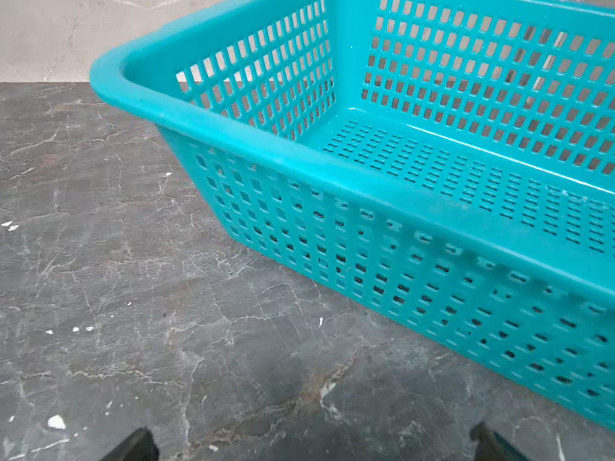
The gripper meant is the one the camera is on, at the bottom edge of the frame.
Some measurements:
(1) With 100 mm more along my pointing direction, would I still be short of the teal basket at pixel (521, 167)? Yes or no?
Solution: Yes.
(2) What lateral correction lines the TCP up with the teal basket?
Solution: 173 mm to the right.
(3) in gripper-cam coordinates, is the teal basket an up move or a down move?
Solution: Up.
